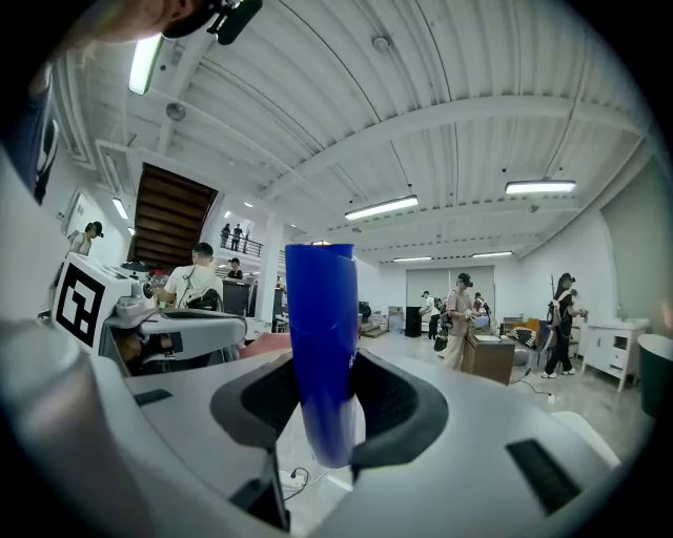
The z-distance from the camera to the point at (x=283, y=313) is 297.1 cm.
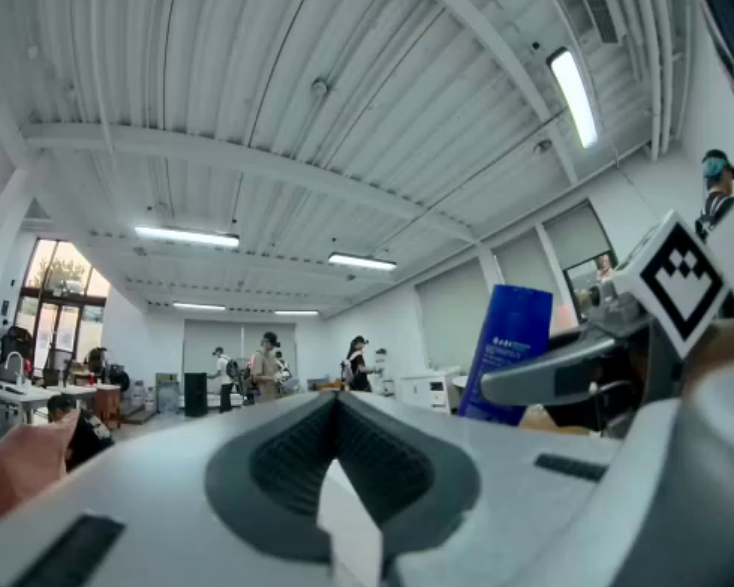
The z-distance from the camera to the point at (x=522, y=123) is 158.7 cm.
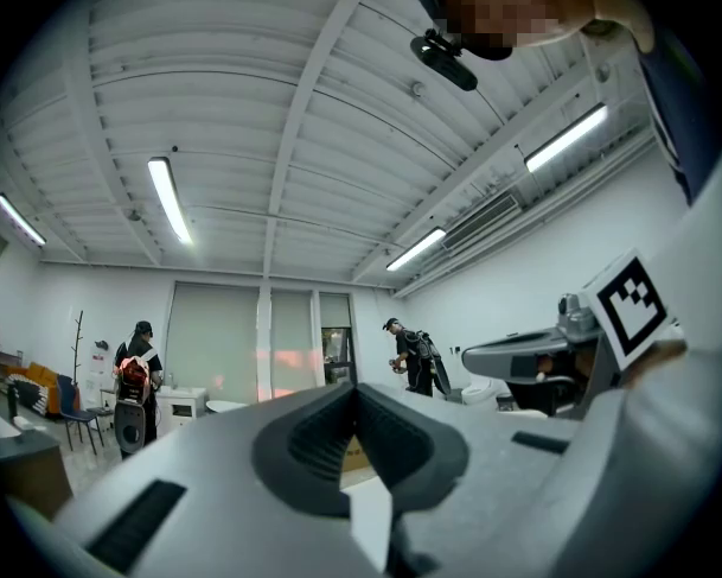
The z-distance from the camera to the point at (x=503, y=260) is 253.4 cm.
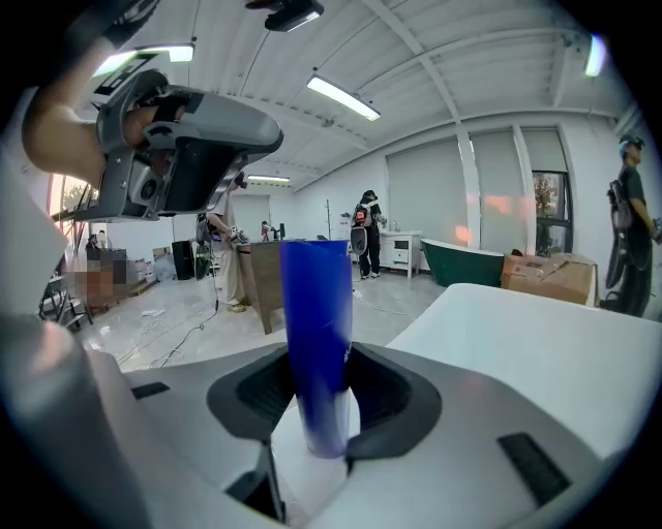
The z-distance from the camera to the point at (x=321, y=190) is 455.4 cm.
